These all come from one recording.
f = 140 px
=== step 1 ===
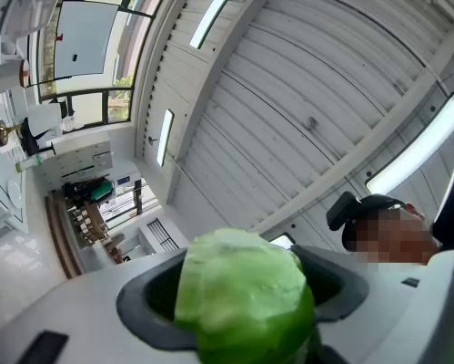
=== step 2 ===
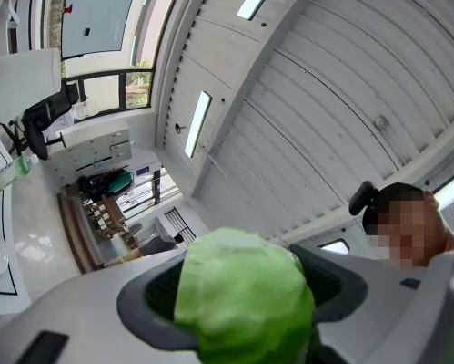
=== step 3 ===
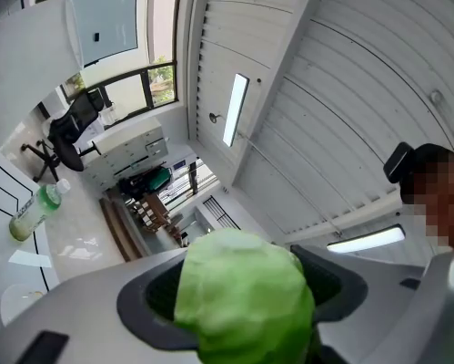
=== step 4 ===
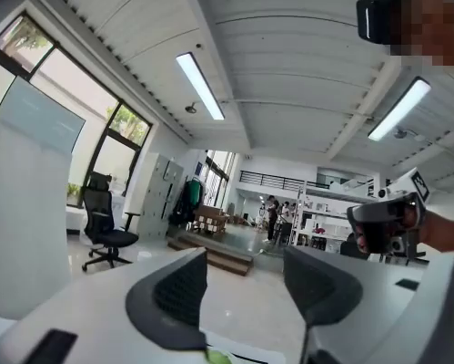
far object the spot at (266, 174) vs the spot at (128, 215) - the spot at (266, 174)
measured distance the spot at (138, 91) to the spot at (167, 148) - 150 centimetres
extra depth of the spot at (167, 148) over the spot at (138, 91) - 121 centimetres
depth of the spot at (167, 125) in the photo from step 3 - 316 centimetres
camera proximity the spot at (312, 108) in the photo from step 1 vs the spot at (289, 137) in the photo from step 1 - the spot at (312, 108) in the photo from step 1
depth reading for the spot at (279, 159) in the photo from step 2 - 169 centimetres
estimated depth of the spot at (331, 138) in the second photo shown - 116 centimetres
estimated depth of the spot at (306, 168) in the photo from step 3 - 176 centimetres
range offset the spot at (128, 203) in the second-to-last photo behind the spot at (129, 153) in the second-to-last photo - 93 centimetres
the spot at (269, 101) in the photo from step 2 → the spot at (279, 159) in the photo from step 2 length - 73 centimetres
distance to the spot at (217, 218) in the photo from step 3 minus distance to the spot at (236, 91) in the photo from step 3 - 574 centimetres
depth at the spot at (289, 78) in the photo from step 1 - 116 centimetres
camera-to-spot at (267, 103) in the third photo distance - 160 centimetres
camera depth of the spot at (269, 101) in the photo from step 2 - 146 centimetres
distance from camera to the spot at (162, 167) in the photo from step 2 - 493 centimetres
